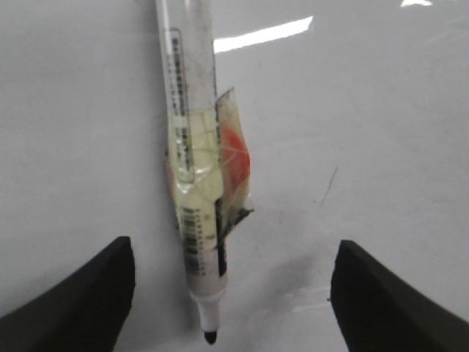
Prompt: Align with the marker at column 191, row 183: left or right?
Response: Left.

